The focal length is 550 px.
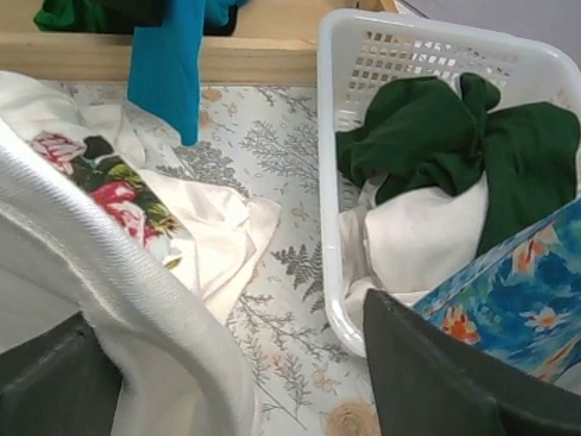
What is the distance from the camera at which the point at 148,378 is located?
0.456 feet

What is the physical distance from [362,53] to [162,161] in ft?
0.746

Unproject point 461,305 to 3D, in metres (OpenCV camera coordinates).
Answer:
(0.082, 0.042, 0.269)

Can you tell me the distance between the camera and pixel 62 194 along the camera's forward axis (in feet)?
0.360

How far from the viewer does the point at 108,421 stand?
0.428 ft

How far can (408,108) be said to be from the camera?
1.666 ft

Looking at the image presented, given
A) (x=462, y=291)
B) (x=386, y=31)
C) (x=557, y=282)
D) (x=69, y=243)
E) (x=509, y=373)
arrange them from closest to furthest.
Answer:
(x=509, y=373) → (x=69, y=243) → (x=557, y=282) → (x=462, y=291) → (x=386, y=31)

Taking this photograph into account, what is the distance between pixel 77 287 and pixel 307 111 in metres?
0.506

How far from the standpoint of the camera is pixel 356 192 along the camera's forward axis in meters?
0.548

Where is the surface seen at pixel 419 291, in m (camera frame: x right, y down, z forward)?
(0.097, 0.055, 0.418)

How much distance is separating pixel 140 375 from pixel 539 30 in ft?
2.215

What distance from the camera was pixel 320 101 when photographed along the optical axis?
46.4 cm

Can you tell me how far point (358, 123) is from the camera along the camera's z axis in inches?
23.61

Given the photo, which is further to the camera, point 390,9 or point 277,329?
point 390,9

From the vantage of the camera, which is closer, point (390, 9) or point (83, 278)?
point (83, 278)

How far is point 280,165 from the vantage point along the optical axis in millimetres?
553

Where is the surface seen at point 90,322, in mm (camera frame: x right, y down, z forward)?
(-44, 23, 117)

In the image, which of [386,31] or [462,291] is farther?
[386,31]

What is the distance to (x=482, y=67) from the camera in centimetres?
58.0

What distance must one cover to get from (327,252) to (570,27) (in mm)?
451

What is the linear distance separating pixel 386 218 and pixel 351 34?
21.0cm

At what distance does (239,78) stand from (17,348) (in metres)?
0.525

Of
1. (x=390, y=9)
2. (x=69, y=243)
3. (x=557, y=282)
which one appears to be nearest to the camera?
(x=69, y=243)
